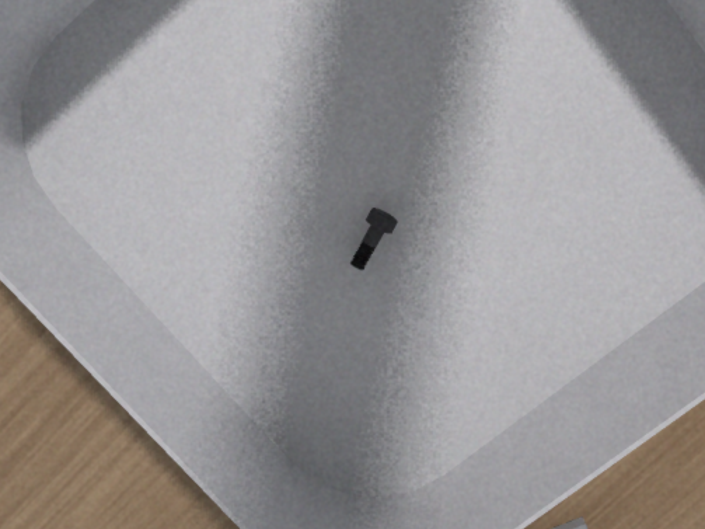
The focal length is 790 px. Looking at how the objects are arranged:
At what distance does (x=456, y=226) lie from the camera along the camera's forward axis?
38.5 centimetres

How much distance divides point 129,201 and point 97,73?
0.203 ft

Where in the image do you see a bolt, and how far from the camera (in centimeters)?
(373, 236), 37.7 centimeters

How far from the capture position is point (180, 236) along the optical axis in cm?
39.1

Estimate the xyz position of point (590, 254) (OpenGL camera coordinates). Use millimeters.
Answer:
(118, 5, -386)

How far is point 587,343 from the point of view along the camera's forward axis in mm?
397

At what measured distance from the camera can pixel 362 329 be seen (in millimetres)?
399

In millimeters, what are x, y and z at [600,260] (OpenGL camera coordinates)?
(123, 2, -386)

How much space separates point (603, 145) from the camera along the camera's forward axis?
1.223ft

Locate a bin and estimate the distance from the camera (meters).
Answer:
[443, 96], 0.370 meters

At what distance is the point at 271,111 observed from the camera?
375 millimetres

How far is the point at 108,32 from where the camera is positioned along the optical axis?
0.369 m

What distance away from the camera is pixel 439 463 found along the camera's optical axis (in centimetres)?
41.5
